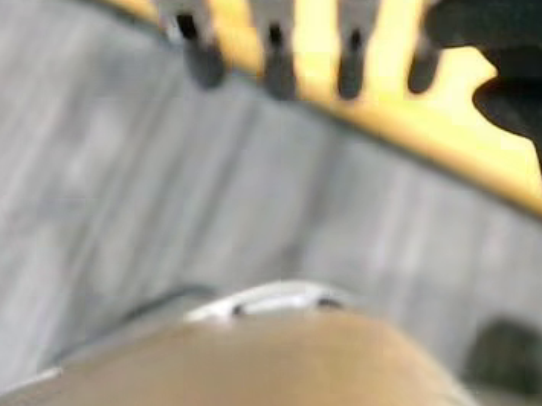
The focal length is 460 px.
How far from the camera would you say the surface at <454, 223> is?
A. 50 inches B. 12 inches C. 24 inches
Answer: C
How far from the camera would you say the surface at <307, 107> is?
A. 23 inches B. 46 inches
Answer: A
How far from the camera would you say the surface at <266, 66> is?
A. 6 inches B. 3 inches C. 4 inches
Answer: A
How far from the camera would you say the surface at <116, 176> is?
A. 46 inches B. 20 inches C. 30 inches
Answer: B
